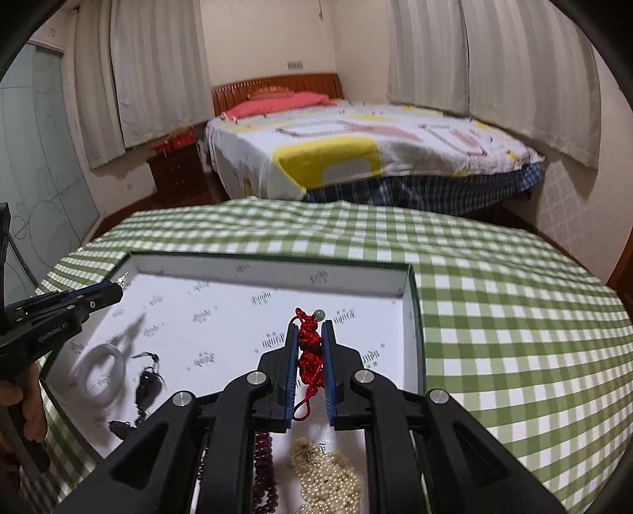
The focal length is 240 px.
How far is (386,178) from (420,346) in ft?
1.37

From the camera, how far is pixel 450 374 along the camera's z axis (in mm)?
141

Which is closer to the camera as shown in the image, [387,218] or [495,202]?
[387,218]

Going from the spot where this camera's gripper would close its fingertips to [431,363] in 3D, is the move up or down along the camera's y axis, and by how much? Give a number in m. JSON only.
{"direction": "down", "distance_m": 0.030}

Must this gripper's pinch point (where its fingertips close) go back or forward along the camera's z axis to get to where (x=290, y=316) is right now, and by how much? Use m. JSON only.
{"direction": "forward", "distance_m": 0.068}

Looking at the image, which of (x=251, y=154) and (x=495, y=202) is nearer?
(x=251, y=154)

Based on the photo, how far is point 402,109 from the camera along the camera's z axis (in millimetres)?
1235

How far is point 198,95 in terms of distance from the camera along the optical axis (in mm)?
1593

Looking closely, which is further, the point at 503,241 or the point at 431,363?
the point at 503,241

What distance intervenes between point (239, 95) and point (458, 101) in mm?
1882

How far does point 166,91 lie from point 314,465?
8.265 ft

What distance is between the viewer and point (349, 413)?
0.204 ft

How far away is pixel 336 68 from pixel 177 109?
174.8cm

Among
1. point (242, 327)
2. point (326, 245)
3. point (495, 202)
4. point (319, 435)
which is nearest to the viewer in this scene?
point (319, 435)

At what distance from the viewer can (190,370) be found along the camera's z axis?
16.4 cm

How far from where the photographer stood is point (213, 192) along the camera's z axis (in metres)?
1.86

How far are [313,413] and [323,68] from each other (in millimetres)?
2948

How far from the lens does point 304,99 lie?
1672 millimetres

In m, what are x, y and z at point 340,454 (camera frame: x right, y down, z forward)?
(0.018, 0.103, 0.106)

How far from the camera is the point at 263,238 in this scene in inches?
10.84

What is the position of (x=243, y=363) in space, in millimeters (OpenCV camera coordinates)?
(-49, 69, 169)

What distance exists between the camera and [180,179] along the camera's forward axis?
177.3cm

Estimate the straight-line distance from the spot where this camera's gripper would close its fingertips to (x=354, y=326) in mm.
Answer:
65

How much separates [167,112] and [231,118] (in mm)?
714

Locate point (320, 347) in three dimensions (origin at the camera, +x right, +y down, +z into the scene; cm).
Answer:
(0.6, 3.6, 11.0)

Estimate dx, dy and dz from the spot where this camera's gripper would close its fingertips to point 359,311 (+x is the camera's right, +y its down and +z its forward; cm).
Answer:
(4.1, -0.4, 6.5)

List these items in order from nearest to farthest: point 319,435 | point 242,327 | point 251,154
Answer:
point 319,435, point 242,327, point 251,154
